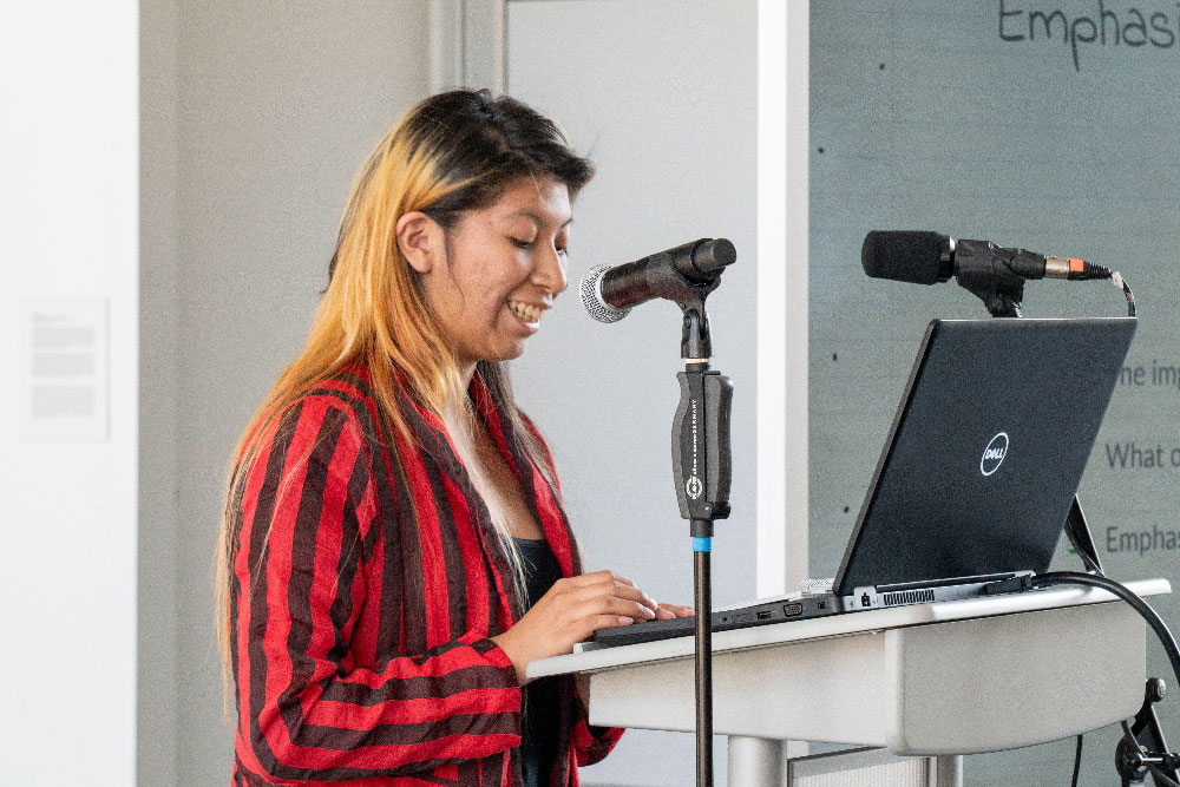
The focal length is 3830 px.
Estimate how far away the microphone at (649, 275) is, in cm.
337.4
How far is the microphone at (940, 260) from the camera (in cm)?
341.7
